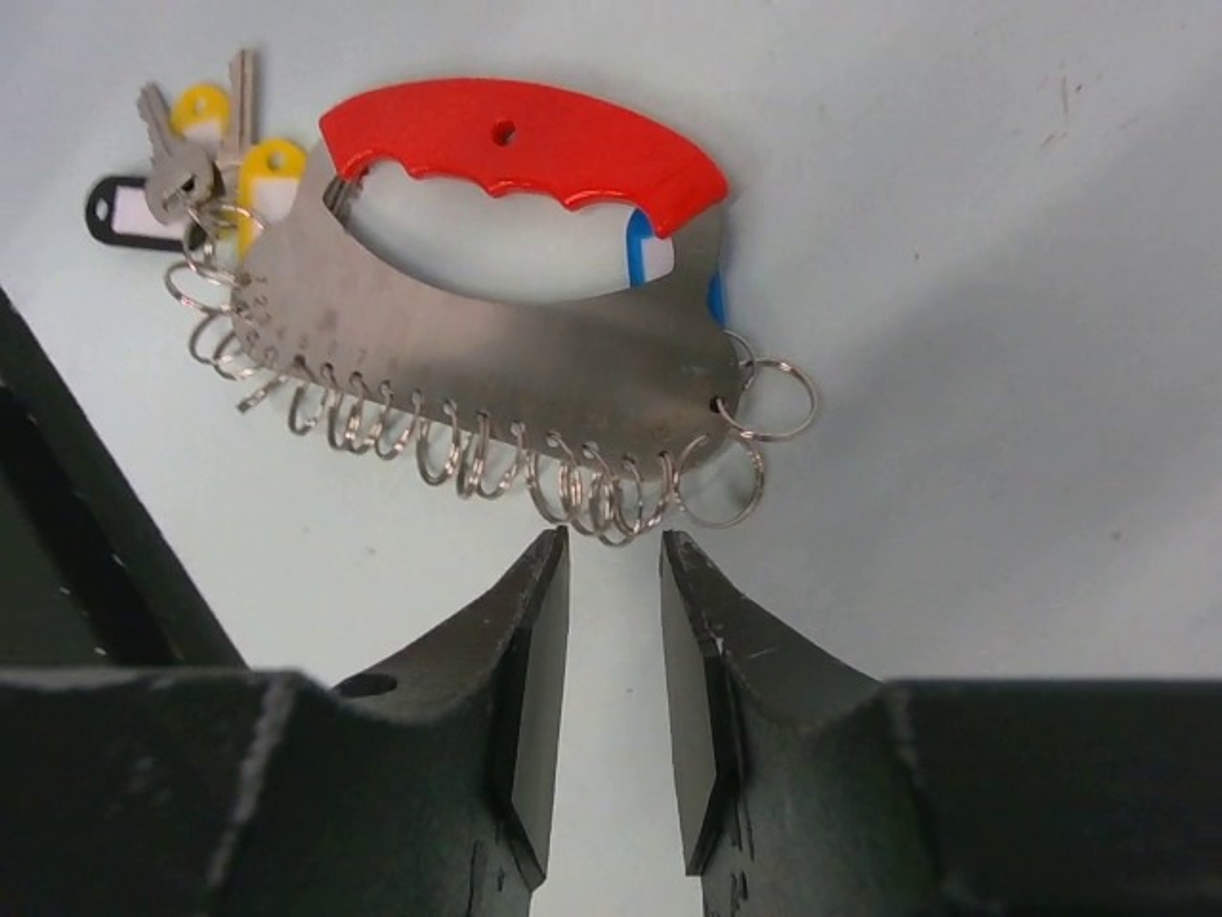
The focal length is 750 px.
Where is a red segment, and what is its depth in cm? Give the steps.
Location: (503, 134)
Edge pixels: (517, 190), (536, 85)
Span in the image = sqrt((536 - 517)^2 + (190 - 85)^2) = 107 px
Actual span: about 2.8 cm
Distance = focal length * actual span / span in the image = 750 * 2.8 / 107 = 19.6 cm
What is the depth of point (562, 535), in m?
0.146
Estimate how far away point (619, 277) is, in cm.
19.2
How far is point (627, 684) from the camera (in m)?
0.188
